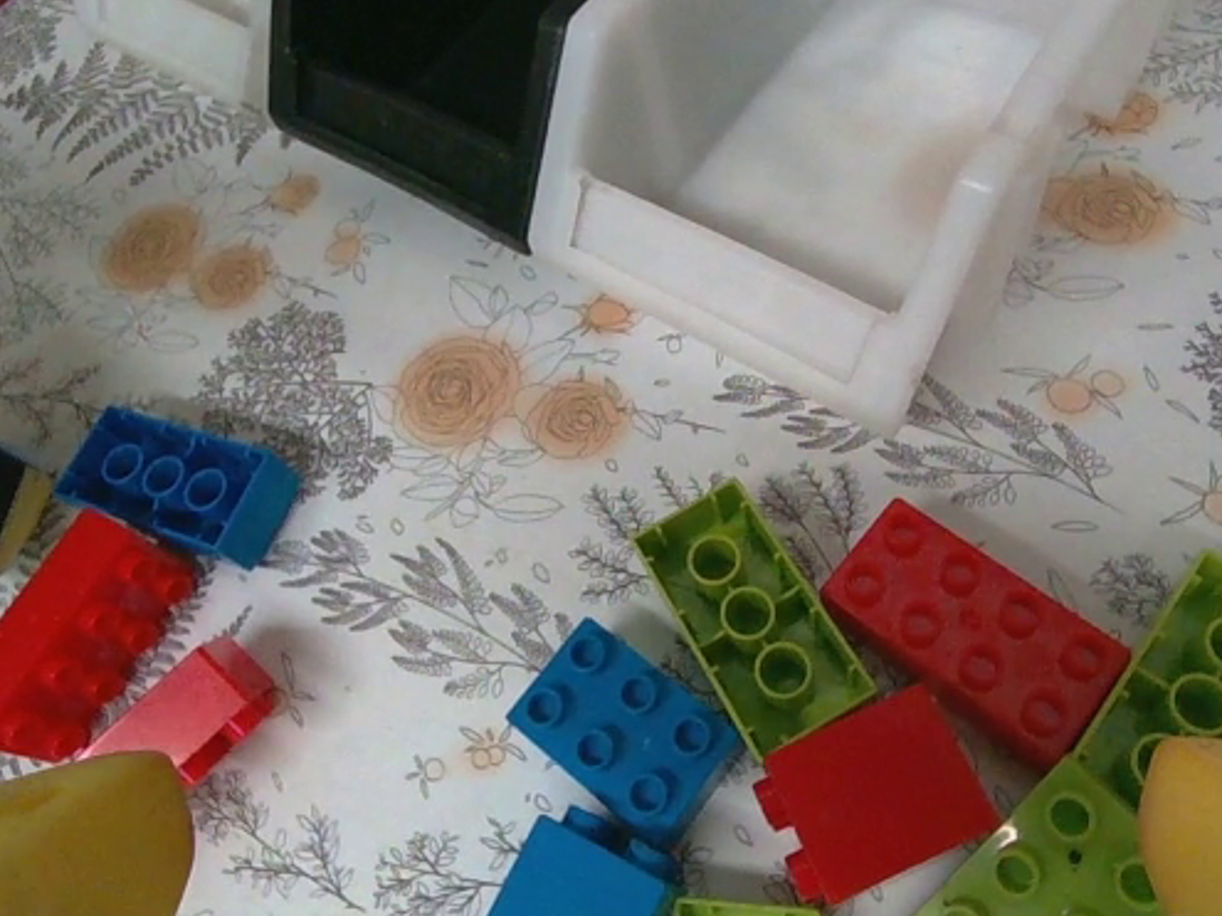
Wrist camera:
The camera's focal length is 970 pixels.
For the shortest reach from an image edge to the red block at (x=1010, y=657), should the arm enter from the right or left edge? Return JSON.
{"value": "right"}

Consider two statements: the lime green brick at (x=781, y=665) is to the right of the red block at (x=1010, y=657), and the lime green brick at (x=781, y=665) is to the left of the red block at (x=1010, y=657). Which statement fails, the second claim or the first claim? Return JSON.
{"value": "the first claim"}

